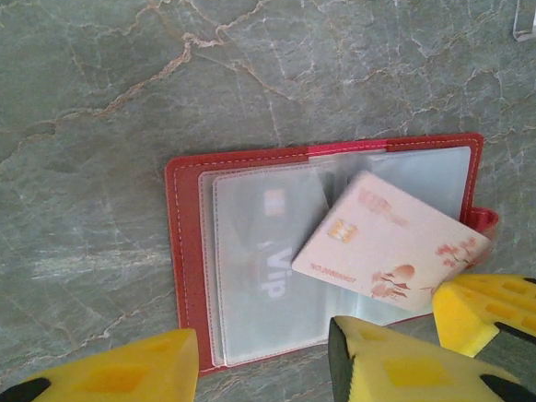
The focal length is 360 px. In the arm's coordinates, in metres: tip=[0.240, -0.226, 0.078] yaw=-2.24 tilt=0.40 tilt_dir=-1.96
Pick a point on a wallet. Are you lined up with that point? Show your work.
Wallet: pixel (245, 208)
Where the gripper would land: (207, 241)
Error right in the image ≈ 0.016 m
Error up in the image ≈ 0.012 m
Image right, in the arm's axes = (cos(yaw), sin(yaw)) = (cos(-2.24), sin(-2.24)) = (-0.620, -0.784)
Image up, in the arm's axes = (-sin(yaw), cos(yaw)) = (0.784, -0.620)
Move = error right * image right + error up * image up = 0.016 * (-0.620, -0.784) + 0.012 * (0.784, -0.620) = (-0.001, -0.020) m
Target = tip + move = (0.240, -0.226) + (-0.001, -0.020) = (0.239, -0.246) m
Distance to move = sqrt((-0.001)^2 + (-0.020)^2) = 0.02002 m
Lined up (within 0.02 m)? 0.02002 >= 0.02, so no
